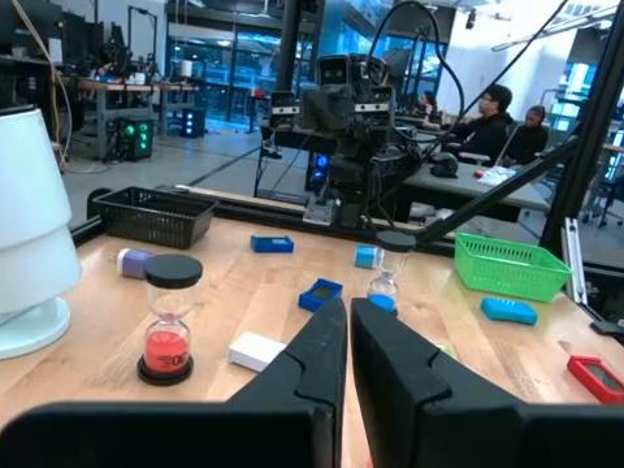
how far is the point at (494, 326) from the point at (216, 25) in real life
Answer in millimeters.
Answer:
4087
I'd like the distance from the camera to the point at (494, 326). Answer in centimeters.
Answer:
52.4
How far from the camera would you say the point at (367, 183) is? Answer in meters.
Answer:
0.741
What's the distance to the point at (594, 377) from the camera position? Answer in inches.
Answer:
16.6
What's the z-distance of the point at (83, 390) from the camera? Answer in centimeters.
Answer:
31.7
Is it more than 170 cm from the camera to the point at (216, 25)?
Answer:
yes
